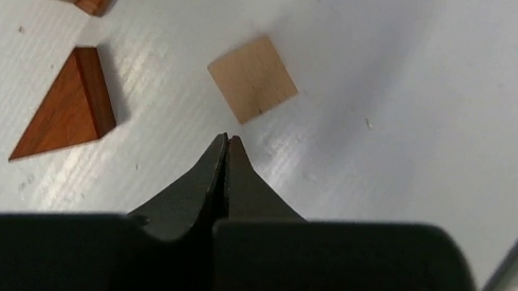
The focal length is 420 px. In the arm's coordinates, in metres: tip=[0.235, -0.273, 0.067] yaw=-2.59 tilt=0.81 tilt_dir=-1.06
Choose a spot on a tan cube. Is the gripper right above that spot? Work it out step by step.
Tan cube: pixel (253, 79)
Going straight down, the gripper lands at: (228, 118)
Gap right in the picture ≈ 0.012 m
Gap up in the picture ≈ 0.020 m
Picture right, in the arm's axes = (cos(yaw), sin(yaw)) = (cos(-2.59), sin(-2.59)) = (-0.852, -0.524)
Picture up, in the arm's axes = (-sin(yaw), cos(yaw)) = (0.524, -0.852)
Move = gap right * picture right + gap up * picture up = 0.012 * (-0.852, -0.524) + 0.020 * (0.524, -0.852) = (0.000, -0.023) m
New position = tip + move = (0.235, -0.273) + (0.000, -0.023) = (0.235, -0.296) m
Distance to move = sqrt(0.000^2 + (-0.023)^2) = 0.023 m
Lined up (within 0.02 m)? 0.023 >= 0.02, so no
